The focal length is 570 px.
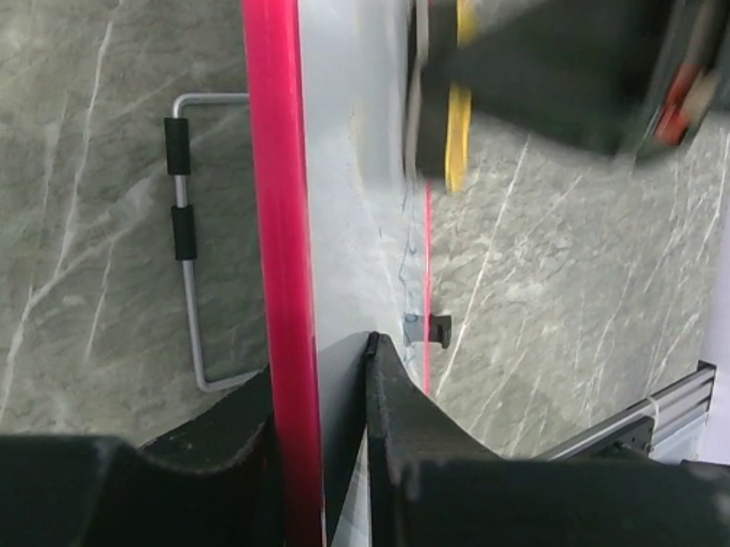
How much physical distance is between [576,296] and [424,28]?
37.2 cm

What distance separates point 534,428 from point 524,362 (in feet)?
0.263

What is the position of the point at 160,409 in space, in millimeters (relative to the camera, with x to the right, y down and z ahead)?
(-106, 71, 293)

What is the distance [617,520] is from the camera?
0.106 ft

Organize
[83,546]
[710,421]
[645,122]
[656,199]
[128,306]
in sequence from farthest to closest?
1. [710,421]
2. [656,199]
3. [128,306]
4. [645,122]
5. [83,546]

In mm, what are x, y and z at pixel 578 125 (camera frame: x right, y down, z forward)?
(76, -53, 203)

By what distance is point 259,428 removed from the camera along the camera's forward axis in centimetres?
8.4

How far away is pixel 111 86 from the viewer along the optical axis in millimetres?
245

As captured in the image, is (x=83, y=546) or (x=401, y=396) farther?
(x=401, y=396)

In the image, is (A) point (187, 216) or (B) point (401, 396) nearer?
(B) point (401, 396)

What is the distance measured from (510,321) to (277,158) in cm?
41.2

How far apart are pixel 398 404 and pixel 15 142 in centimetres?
21.2

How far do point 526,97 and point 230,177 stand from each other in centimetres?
15.2

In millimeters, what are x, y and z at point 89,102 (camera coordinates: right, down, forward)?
(-118, -73, 241)

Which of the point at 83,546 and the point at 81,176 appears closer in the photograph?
the point at 83,546

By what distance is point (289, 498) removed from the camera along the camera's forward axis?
0.290 ft

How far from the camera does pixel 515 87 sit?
20.7cm

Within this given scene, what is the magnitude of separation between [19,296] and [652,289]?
595 mm

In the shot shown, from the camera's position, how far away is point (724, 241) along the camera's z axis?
0.719 metres

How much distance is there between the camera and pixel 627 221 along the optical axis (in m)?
0.550

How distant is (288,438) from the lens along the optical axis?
8.8cm

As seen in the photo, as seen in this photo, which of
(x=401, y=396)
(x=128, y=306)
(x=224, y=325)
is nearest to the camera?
(x=401, y=396)

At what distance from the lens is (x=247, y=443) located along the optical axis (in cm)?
7.7
